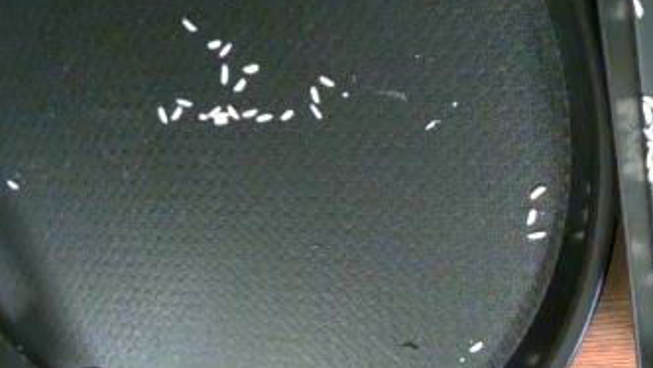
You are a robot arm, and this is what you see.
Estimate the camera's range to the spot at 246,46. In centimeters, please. 24.6 centimeters.
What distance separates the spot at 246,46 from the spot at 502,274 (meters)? 0.129 meters.
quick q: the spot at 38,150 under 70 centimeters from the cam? Yes.
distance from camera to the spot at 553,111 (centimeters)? 20.7 centimeters.
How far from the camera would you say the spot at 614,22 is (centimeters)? 18.6 centimeters.
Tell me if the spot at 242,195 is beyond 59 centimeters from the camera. No.
